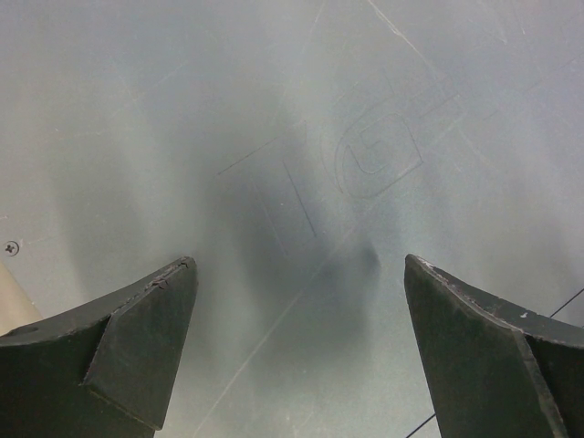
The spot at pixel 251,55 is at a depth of 15.9 cm.
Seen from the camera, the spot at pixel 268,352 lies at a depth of 15.6 cm.
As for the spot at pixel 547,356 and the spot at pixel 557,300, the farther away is the spot at pixel 557,300.
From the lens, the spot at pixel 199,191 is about 15.4 cm away.
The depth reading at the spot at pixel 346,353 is 16.2 cm.
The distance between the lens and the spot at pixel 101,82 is 14.9 cm.
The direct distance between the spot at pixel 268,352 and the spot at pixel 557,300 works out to 15.0 cm.
